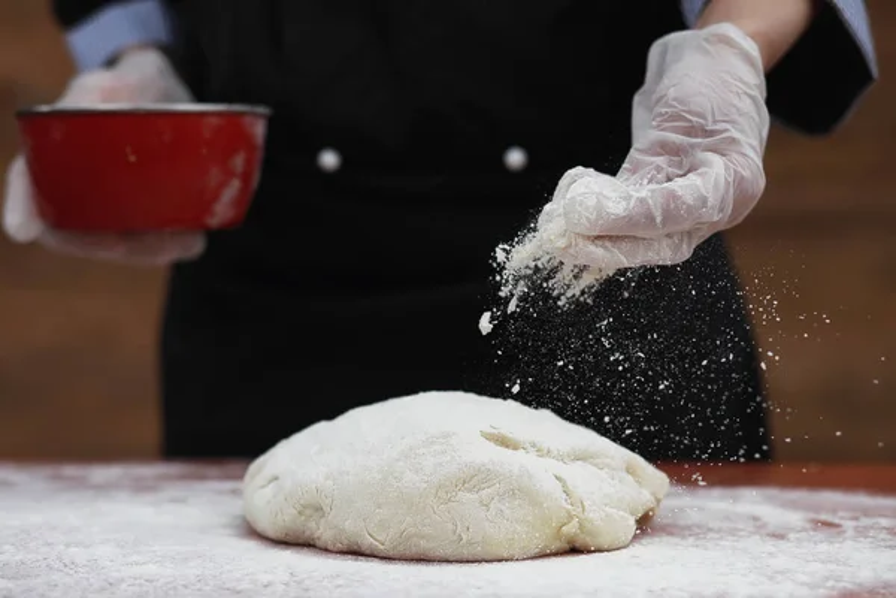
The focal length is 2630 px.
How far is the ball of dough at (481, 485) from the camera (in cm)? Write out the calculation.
Edges: (242, 477), (668, 477)
Physical size ≈ 21.8 cm
Size in pixels = 668 - 242 = 426 px
Depth = focal length · physical size / size in pixels = 2630 · 21.8 / 426 = 134.6 cm
